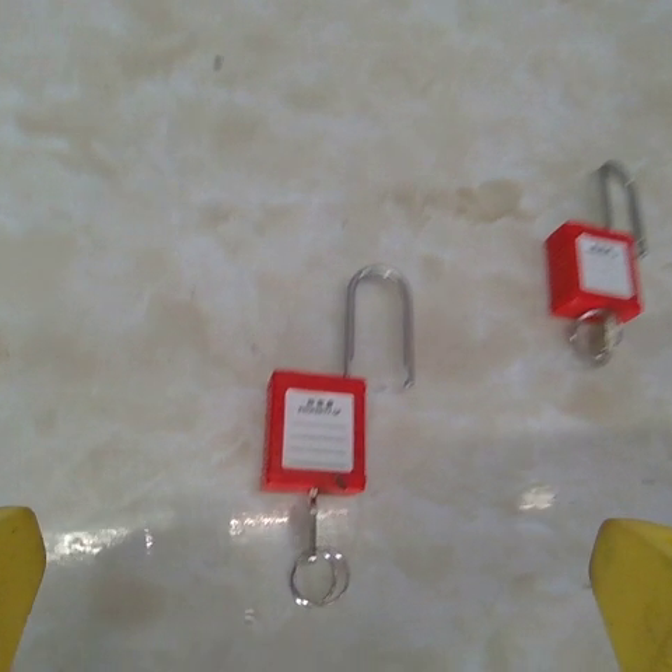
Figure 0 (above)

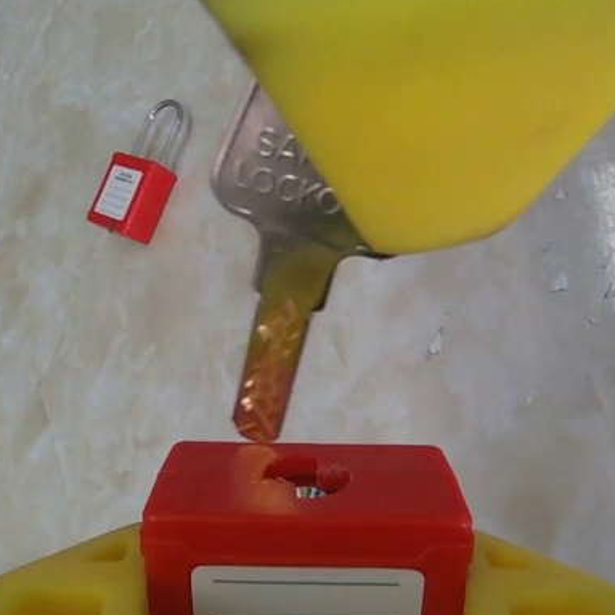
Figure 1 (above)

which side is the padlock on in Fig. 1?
left
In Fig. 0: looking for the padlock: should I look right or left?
right
